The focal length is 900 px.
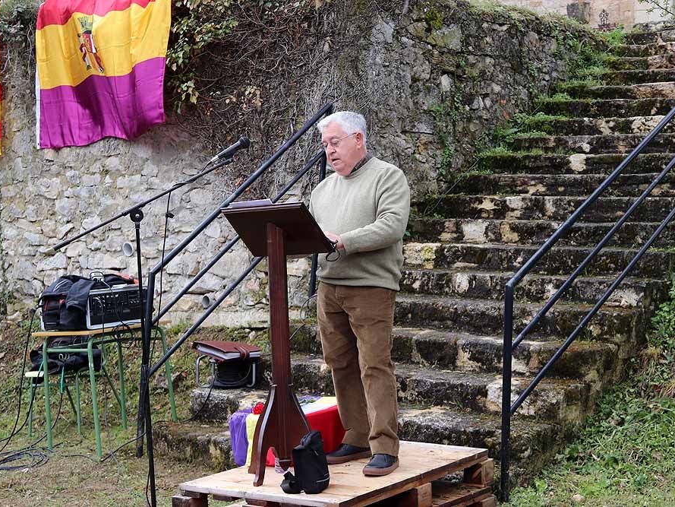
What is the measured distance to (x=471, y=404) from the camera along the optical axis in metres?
4.65

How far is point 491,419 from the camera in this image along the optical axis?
4477 mm

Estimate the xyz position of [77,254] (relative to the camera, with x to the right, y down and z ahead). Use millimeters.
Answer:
(-2112, 6, 7333)

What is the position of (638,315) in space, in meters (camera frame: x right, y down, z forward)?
(1.67, 0.34, 4.95)

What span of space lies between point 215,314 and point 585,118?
10.5ft

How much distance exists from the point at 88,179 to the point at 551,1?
21.7ft

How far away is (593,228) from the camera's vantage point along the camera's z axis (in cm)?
571

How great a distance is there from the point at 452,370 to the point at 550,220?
157 cm

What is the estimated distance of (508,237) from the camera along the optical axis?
596cm

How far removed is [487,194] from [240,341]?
2.07m

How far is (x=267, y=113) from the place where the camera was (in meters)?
6.24

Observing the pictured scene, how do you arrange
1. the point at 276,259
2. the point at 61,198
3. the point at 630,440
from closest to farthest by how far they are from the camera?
the point at 276,259 < the point at 630,440 < the point at 61,198

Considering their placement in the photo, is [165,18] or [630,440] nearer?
[630,440]

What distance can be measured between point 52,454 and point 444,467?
2.94m

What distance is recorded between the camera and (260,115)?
20.5 feet

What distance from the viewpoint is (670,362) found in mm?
4787

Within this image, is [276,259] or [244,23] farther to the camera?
[244,23]

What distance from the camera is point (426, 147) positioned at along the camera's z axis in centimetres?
635

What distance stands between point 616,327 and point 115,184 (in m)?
4.04

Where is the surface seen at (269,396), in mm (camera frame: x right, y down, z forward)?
(-263, 549, 3465)

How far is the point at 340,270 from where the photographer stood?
368 cm

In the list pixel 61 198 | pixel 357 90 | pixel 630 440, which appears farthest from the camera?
pixel 61 198
